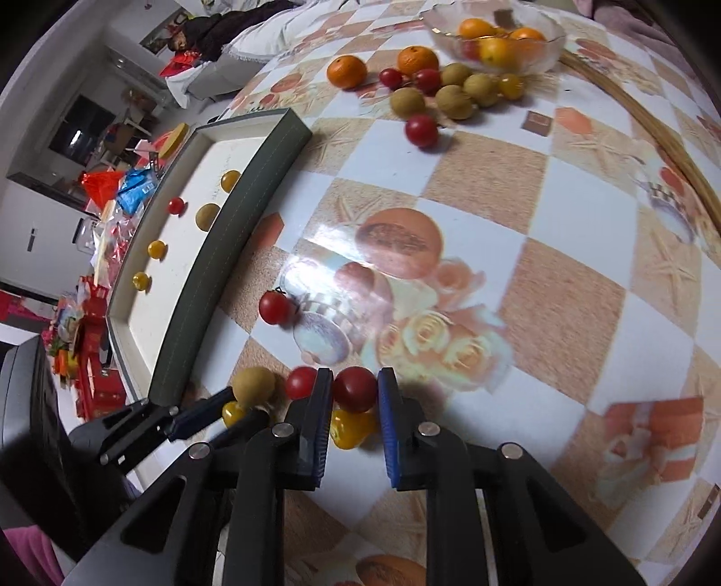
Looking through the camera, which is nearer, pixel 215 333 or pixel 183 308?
pixel 183 308

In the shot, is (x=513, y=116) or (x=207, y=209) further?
(x=207, y=209)

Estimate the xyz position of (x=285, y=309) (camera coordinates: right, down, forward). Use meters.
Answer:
(-0.041, 0.001, 0.164)

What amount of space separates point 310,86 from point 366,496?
0.38 m

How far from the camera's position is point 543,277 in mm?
114

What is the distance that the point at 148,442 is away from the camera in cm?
12.2

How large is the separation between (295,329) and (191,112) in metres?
3.50

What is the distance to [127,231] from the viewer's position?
52.4 centimetres

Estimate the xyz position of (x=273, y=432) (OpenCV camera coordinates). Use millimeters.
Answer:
(-24, 38, 76)

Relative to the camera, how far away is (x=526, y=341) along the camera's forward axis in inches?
4.41

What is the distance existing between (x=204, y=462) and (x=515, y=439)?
0.415ft

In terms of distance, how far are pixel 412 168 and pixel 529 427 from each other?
161mm

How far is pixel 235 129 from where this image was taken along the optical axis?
0.24m

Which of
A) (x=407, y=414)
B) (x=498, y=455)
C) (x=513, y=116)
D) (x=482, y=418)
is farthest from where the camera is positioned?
(x=513, y=116)

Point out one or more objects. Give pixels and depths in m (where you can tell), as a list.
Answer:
- checked tablecloth (563, 288): 0.108 m
- red cherry tomato (354, 388): 0.115 m
- glass bowl (547, 49)

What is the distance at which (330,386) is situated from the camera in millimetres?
107

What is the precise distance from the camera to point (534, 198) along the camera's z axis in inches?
4.77

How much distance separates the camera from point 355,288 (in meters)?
0.16
